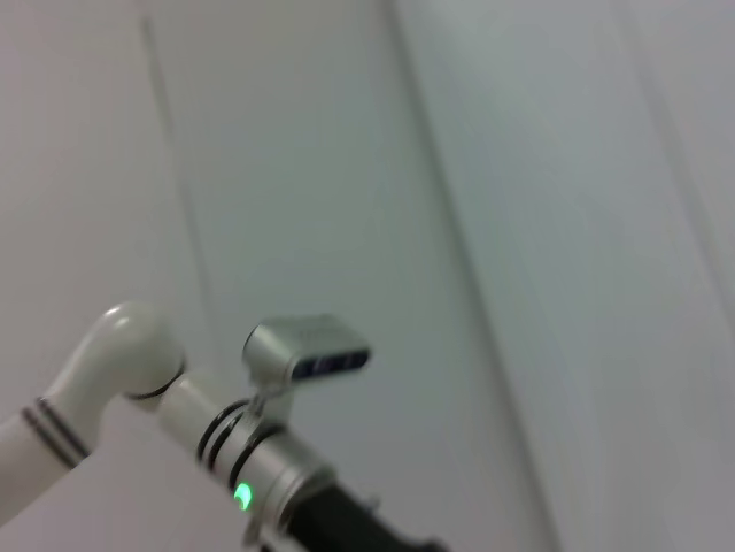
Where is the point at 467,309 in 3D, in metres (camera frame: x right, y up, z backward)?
(0.121, -0.042, -0.903)

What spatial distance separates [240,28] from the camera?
0.895m

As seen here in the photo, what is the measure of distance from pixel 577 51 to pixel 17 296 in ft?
2.034

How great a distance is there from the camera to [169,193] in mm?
830

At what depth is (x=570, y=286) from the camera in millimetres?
698

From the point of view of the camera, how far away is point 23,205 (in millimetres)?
781

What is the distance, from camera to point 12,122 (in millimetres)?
799

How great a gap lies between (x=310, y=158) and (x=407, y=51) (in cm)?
19.4

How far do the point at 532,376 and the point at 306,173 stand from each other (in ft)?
1.222

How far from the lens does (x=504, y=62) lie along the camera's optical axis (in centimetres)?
72.6

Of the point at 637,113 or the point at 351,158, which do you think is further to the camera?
the point at 351,158

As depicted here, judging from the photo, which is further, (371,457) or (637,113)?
(371,457)

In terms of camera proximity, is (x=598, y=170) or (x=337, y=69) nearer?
(x=598, y=170)

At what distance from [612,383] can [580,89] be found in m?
0.278

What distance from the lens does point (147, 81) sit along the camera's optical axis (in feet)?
2.792

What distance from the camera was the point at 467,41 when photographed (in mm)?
784

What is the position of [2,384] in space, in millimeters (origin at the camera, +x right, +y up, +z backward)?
(-386, -111, -729)

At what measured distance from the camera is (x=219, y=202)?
0.844 m

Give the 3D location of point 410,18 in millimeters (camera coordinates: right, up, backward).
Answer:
(45, 332, -897)

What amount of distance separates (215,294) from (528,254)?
0.363 m

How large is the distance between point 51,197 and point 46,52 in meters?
0.180
